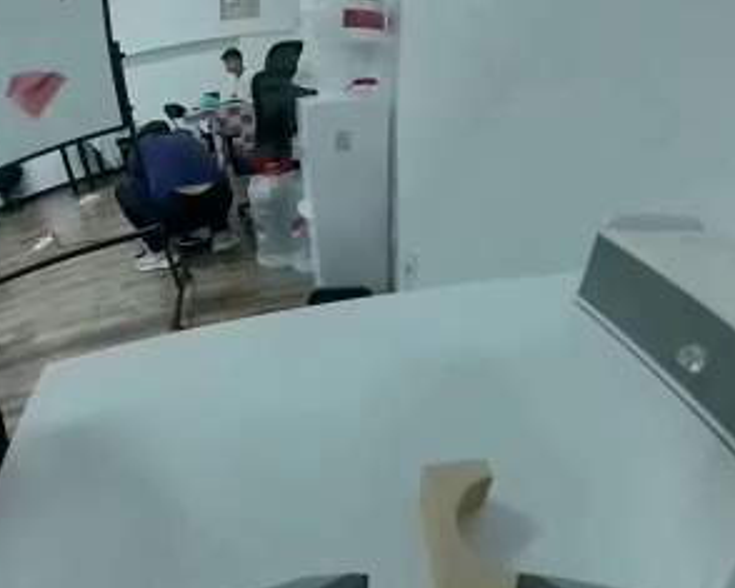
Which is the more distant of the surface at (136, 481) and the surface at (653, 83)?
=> The surface at (653, 83).
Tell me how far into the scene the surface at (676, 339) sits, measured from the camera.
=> 19.3 cm.
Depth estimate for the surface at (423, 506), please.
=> 13.9 cm.
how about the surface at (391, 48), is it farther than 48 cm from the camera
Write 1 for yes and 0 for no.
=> 1
